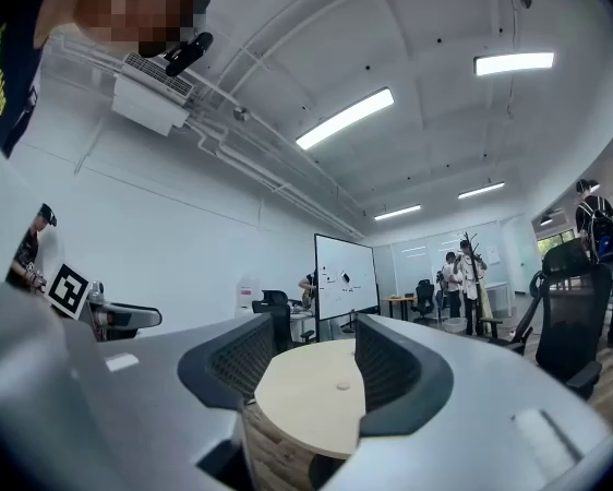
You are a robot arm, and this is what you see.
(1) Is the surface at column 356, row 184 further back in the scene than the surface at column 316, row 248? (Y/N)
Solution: Y.
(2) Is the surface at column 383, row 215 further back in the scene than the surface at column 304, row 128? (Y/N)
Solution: Y.
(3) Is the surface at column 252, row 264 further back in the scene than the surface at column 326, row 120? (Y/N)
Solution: Y.
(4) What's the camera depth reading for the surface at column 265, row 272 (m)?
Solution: 2.63
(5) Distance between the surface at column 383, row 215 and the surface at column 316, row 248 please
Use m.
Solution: 2.98
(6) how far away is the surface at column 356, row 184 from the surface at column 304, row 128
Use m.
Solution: 2.27
